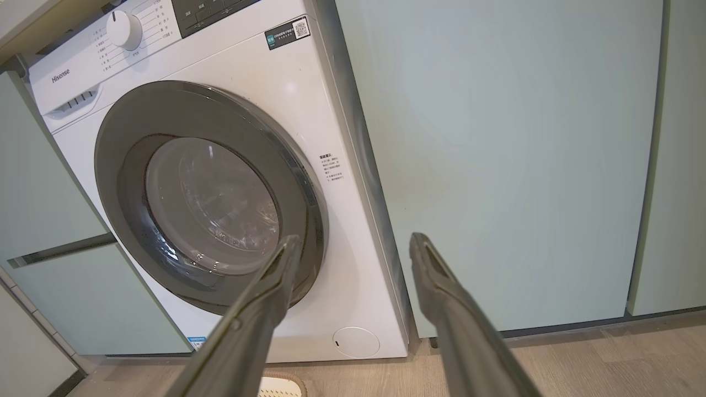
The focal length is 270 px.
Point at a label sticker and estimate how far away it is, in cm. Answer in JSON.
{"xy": [293, 31], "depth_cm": 38.8}
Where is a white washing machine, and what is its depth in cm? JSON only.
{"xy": [197, 94], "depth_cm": 41.7}
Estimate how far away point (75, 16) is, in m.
0.45
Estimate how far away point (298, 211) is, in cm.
46.3
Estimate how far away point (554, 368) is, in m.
0.54
